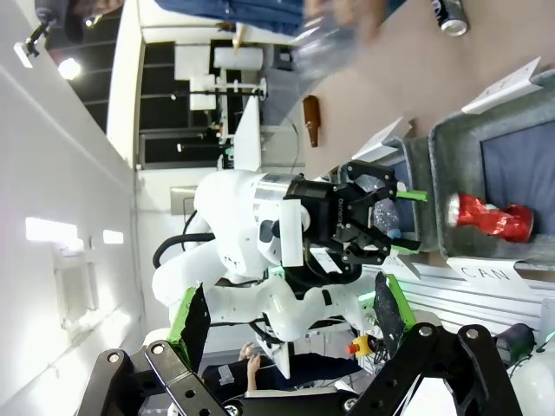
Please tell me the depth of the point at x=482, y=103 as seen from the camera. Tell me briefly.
The camera sees the point at x=482, y=103 at a depth of 0.317 meters.
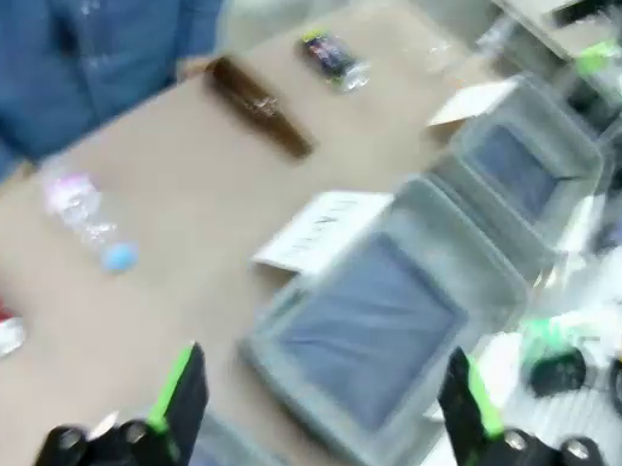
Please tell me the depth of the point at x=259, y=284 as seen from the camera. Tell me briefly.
The camera sees the point at x=259, y=284 at a depth of 0.515 meters.
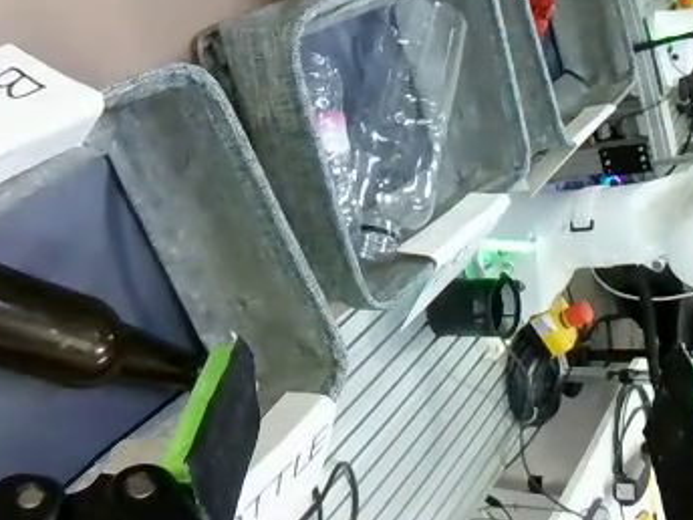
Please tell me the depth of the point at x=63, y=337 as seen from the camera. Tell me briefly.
The camera sees the point at x=63, y=337 at a depth of 0.393 meters.
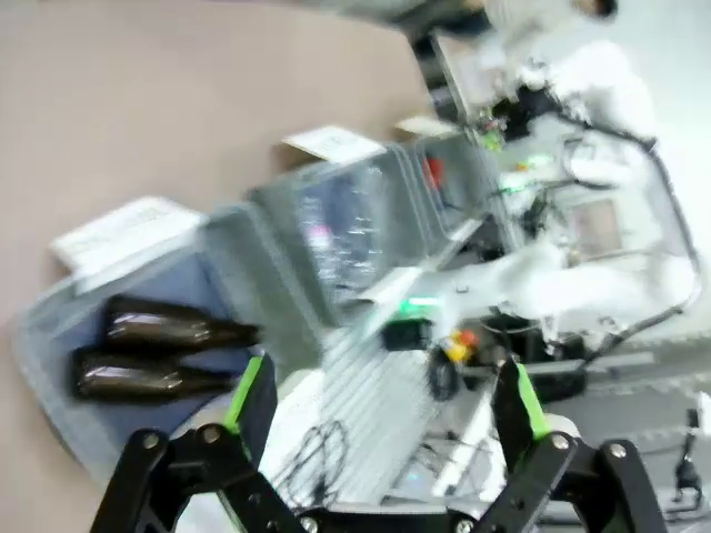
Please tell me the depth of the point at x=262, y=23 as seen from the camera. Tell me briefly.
The camera sees the point at x=262, y=23 at a depth of 0.627 meters.
